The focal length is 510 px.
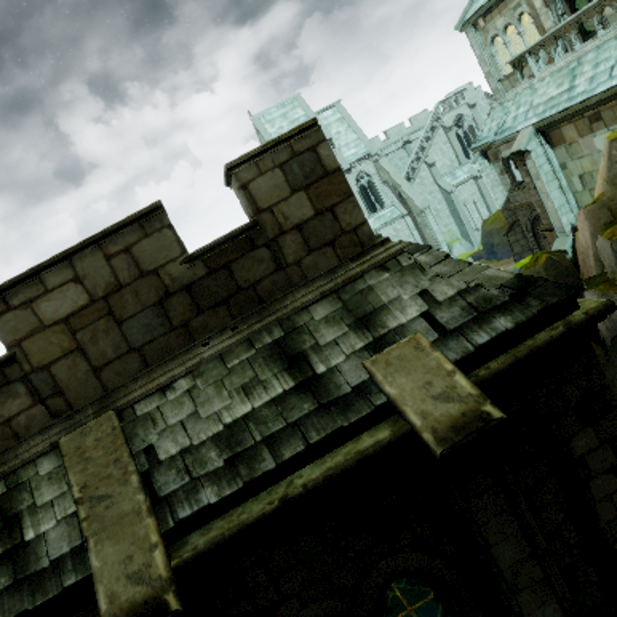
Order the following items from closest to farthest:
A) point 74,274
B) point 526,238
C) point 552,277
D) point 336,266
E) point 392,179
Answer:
point 74,274, point 336,266, point 552,277, point 526,238, point 392,179

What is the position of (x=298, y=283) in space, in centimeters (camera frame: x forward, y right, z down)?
(701, -18, -33)

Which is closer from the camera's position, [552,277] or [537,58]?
[552,277]

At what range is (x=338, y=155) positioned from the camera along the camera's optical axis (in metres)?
50.4

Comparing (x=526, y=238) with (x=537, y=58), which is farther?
(x=526, y=238)

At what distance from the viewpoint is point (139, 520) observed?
551 centimetres

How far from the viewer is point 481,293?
6.68 meters

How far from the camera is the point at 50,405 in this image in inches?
249

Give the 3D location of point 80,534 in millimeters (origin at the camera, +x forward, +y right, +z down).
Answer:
(5561, -2638, 2615)

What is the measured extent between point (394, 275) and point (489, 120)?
2349 centimetres

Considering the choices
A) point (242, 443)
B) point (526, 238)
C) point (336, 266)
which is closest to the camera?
point (242, 443)

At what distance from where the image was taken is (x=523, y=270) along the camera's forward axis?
61.6ft

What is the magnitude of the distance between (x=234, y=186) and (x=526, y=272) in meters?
14.3

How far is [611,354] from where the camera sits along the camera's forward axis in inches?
612

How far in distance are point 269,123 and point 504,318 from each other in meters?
47.5

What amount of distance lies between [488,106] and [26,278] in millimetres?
59455

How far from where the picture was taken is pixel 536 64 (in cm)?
2083

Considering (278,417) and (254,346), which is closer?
(278,417)

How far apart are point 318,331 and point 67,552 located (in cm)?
396

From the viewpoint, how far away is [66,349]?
20.8 feet

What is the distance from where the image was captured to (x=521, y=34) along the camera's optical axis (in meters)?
23.8

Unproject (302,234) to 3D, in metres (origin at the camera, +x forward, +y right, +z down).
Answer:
(6.99, -0.11, -1.00)

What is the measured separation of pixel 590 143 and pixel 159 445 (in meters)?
19.0
